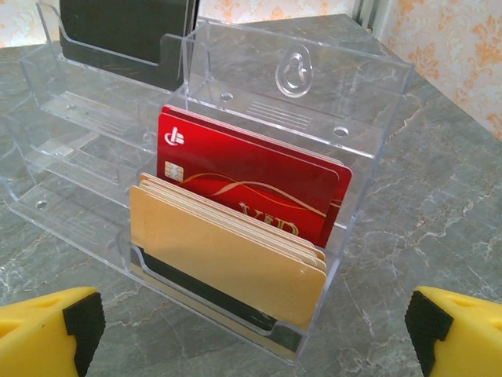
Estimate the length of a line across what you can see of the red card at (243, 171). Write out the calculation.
True size ≈ 8.7 cm
Edges: (158, 139), (338, 208)
Size in the image = sqrt((338 - 158)^2 + (208 - 139)^2) = 193 px
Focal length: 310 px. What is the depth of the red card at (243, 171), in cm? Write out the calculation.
Depth = focal length * true size / size in the image = 310 * 8.7 / 193 = 14.0 cm
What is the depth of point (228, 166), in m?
0.133
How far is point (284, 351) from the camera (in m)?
0.139
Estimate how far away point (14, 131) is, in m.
0.246
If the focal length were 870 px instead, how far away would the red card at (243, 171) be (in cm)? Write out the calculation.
Depth = focal length * true size / size in the image = 870 * 8.7 / 193 = 39.2 cm
